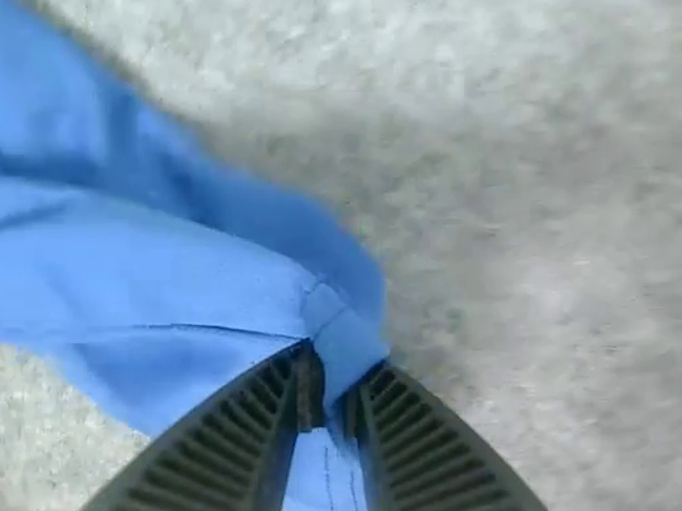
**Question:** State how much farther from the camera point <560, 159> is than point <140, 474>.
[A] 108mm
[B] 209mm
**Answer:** [A] 108mm

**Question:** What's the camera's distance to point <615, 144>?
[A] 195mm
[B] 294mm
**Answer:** [A] 195mm

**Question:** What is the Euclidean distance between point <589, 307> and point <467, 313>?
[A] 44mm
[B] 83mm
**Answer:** [A] 44mm

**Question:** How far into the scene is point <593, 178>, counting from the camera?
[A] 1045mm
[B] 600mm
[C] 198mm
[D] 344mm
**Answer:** [C] 198mm

